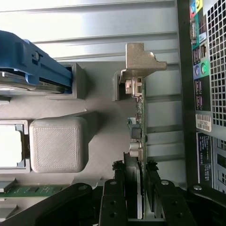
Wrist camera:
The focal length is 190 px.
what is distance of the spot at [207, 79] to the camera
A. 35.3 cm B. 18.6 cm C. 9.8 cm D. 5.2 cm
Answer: B
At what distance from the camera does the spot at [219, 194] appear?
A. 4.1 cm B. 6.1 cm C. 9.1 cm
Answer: C
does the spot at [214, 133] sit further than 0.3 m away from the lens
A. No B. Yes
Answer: A
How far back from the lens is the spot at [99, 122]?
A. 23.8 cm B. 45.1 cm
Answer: A
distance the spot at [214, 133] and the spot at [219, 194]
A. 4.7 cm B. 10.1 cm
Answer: B
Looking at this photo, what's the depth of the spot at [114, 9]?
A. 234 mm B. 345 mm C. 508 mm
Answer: A
